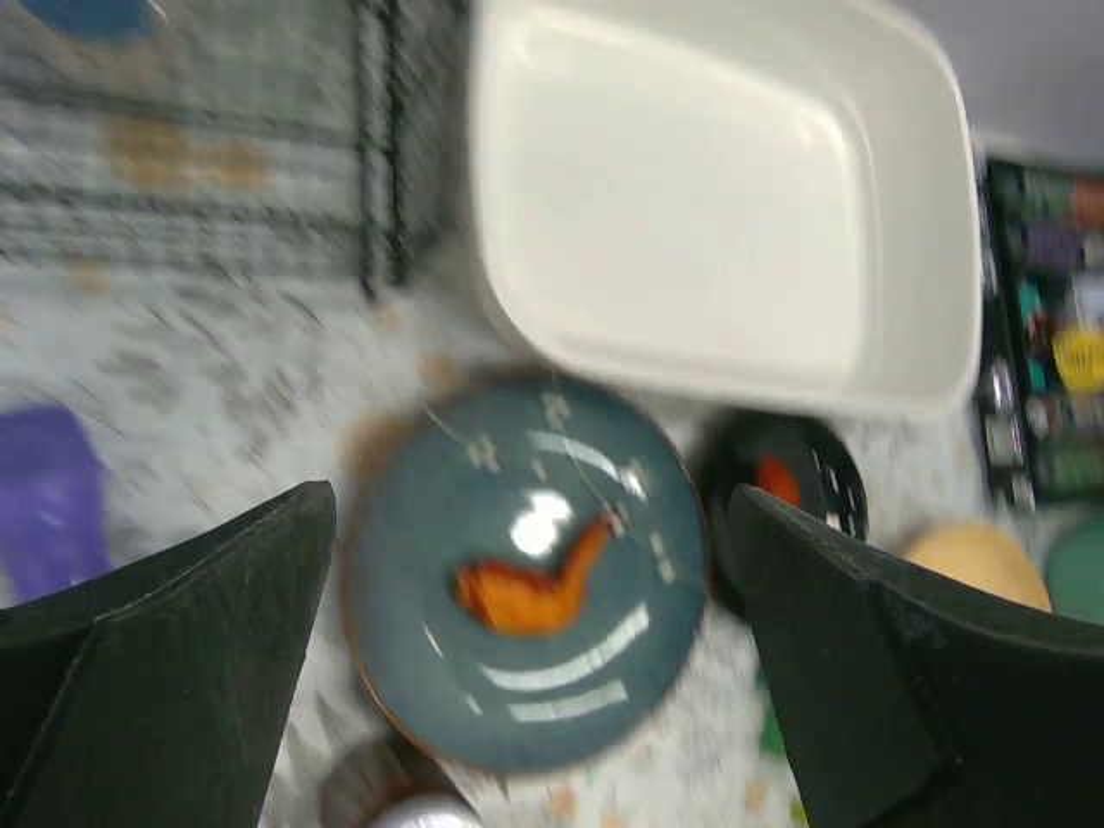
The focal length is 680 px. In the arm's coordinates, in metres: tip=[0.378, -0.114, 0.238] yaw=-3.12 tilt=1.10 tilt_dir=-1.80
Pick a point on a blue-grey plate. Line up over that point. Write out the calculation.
Blue-grey plate: at (432, 670)
Going straight down, the gripper lands at: (357, 516)
Error right in the image ≈ 0.042 m
Error up in the image ≈ -0.076 m
Image right, in the arm's axes = (cos(yaw), sin(yaw)) = (cos(-3.12), sin(-3.12)) = (-1.000, -0.022)
Image up, in the arm's axes = (-sin(yaw), cos(yaw)) = (0.022, -1.000)
Move = error right · image right + error up · image up = 0.042 · (-1.000, -0.022) + (-0.076) · (0.022, -1.000) = (-0.044, 0.075) m
Goal = tip + move = (0.378, -0.114) + (-0.044, 0.075) = (0.334, -0.039) m
Distance to move = √((-0.044)² + 0.075²) = 0.087 m
Already lined up (within 0.02 m)? 0.087 ≥ 0.02, so no
